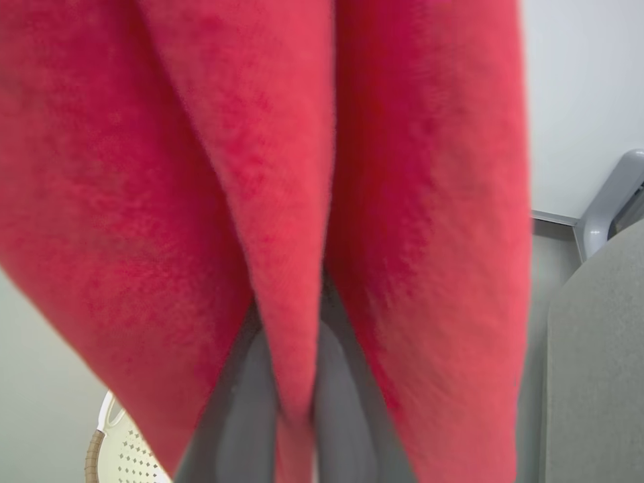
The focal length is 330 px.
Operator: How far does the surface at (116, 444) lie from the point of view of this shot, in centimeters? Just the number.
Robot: 35.8
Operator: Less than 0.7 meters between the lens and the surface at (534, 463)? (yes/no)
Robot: Yes
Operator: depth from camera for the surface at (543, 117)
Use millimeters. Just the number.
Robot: 545
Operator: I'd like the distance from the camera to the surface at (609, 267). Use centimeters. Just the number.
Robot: 37.2
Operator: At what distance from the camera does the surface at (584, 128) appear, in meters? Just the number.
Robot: 0.536
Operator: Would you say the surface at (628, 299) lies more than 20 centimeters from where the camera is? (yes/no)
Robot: Yes
